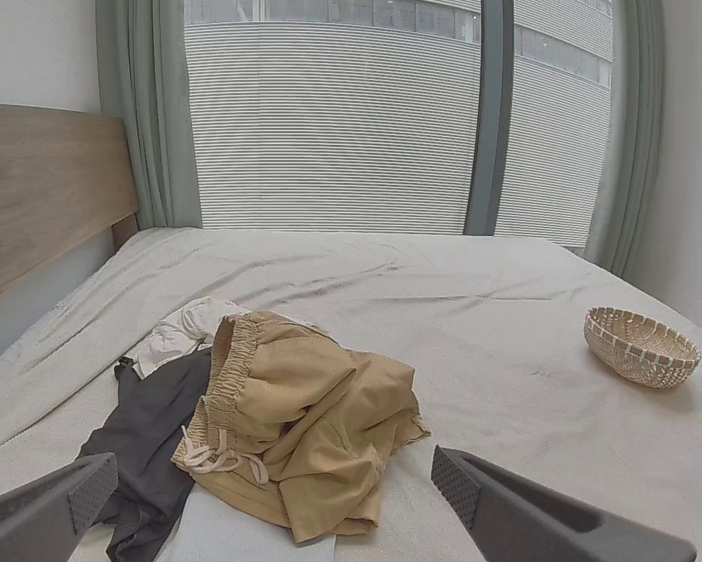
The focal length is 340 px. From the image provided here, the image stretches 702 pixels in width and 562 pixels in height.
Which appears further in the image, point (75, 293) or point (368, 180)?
point (368, 180)

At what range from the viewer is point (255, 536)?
10.51 inches

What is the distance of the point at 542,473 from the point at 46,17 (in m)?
1.536

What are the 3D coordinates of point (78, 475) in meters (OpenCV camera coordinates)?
(-0.065, 0.050, 0.059)

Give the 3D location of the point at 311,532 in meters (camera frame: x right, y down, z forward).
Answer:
(-0.026, 0.243, 0.283)

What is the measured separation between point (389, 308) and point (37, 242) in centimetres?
84.0

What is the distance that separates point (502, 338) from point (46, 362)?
35.49 inches

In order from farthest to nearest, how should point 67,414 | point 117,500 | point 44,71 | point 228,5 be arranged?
point 228,5 → point 44,71 → point 67,414 → point 117,500

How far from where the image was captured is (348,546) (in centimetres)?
29.4

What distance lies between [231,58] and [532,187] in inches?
60.19

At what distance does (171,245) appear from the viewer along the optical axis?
1050 millimetres

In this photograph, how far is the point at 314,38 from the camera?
4.177ft

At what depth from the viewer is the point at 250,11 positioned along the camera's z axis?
1167mm

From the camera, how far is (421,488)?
37.9cm

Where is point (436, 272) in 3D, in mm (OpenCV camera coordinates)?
(263, -27, 1061)

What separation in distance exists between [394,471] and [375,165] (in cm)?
136.8

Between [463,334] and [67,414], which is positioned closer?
[67,414]

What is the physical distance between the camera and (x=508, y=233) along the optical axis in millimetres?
1701

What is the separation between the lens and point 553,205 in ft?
5.600

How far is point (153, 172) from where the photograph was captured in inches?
45.39

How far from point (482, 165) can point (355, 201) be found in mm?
650

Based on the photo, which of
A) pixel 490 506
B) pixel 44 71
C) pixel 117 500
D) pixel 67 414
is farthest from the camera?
pixel 44 71

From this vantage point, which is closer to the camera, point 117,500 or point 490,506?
point 490,506
